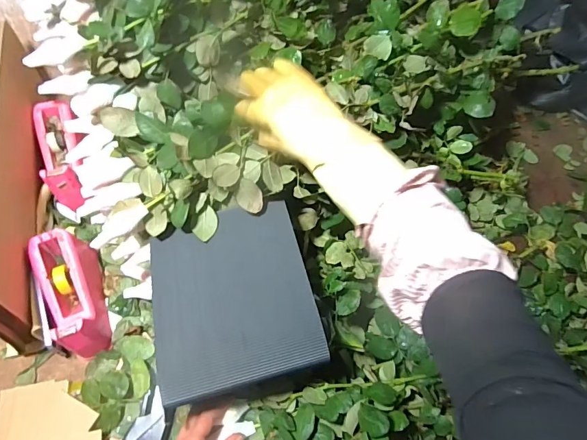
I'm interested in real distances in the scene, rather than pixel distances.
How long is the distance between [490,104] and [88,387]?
798mm

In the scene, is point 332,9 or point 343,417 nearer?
point 343,417

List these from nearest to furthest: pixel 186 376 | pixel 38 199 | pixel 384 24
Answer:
pixel 186 376 < pixel 384 24 < pixel 38 199

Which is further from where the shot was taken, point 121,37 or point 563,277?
point 563,277

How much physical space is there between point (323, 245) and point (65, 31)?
22.32 inches

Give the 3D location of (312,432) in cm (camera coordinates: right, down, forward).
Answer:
(2.7, 29.8, 54.1)

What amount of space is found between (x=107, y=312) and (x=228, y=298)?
297mm

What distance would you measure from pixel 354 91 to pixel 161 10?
0.305m

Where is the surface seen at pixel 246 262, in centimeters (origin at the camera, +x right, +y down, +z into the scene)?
(-6.8, 6.3, 56.9)

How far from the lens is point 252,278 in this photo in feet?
1.814

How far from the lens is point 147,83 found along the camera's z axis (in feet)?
2.007

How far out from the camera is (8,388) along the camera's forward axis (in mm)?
639

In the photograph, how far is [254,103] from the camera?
0.532 m

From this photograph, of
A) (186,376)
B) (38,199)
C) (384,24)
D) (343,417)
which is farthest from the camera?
(38,199)

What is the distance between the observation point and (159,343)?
49.8cm

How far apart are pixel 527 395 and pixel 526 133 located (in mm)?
856

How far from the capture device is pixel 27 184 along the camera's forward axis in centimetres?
71.4

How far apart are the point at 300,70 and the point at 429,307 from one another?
1.210 feet

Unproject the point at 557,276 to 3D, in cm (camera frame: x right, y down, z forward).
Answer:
(51.2, 11.0, 73.6)

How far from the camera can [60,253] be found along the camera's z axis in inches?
26.04

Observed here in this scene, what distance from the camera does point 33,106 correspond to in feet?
2.533

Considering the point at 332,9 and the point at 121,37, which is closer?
the point at 121,37

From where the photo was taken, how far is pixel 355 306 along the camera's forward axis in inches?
22.86
